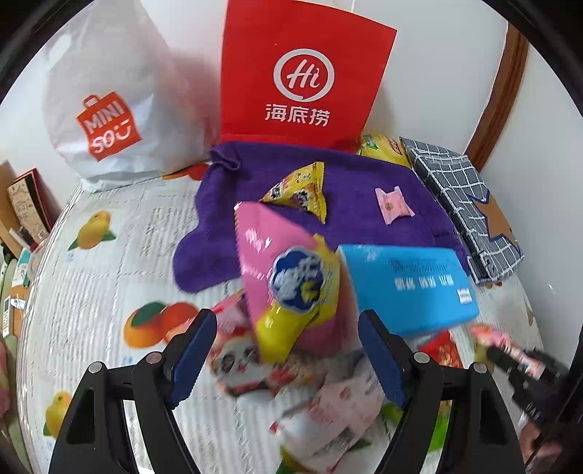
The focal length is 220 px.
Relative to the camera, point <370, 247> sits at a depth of 18.6 cm.
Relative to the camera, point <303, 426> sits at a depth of 12.6 cm.
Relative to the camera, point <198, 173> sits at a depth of 30.7 cm.
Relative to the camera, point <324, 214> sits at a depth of 26.0 cm.
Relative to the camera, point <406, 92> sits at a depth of 35.0 cm.
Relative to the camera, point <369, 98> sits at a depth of 26.1 cm.
